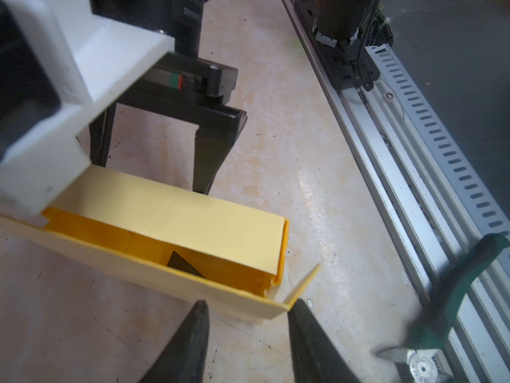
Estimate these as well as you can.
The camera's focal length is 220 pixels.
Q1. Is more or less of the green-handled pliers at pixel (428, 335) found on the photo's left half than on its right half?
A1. less

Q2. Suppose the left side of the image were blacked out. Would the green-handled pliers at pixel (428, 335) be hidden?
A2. no

